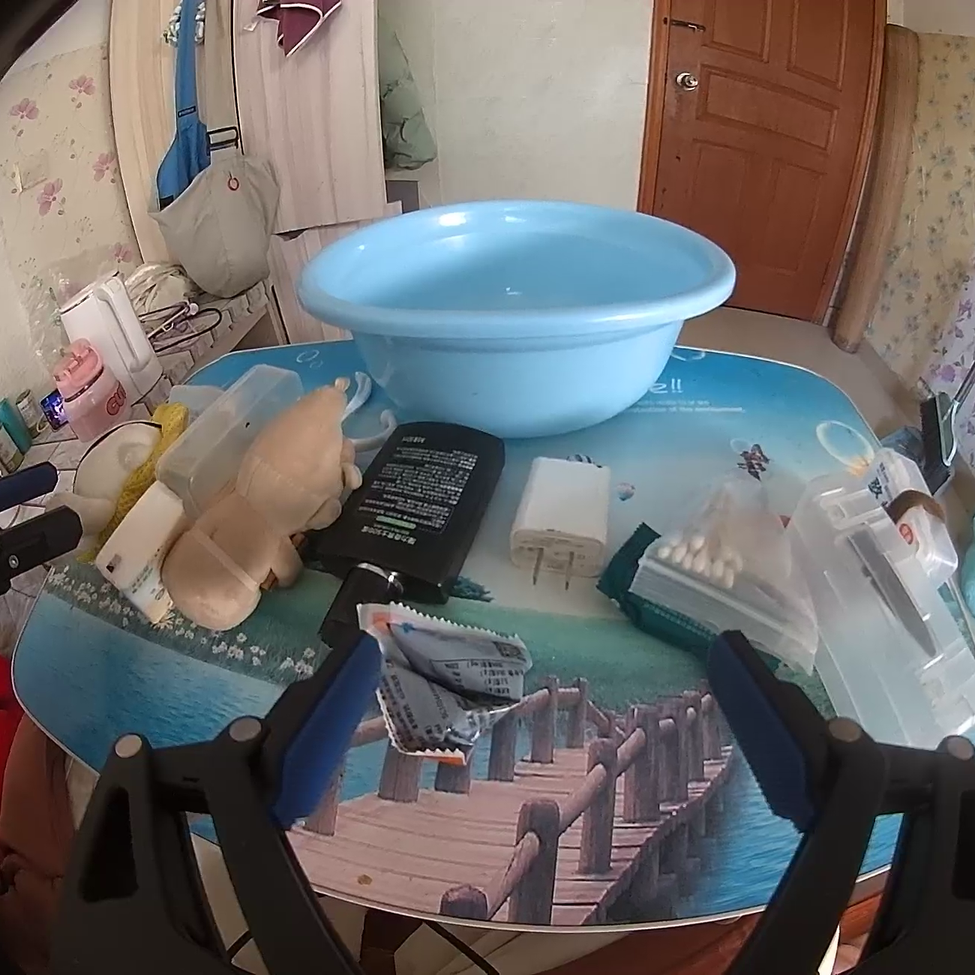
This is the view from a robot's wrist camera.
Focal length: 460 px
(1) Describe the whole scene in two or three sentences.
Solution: A table with a printed picture of a wooden boardwalk over water holds a large light blue basin, a plush toy, a black flat item with printed text, a white plug adapter, cotton swabs in a bag and a crumpled packet. Dark gripper jaws with blue pads reach in from the bottom of the view. Behind the table are a brown door, pale cabinets and floral wallpaper.
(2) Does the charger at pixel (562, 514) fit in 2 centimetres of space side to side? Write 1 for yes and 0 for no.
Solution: 0
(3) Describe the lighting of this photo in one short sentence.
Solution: The room is evenly lit and bright enough to see the objects clearly.
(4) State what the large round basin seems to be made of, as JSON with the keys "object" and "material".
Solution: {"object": "basin", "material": "plastic"}
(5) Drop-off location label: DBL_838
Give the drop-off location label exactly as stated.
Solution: DBL_838
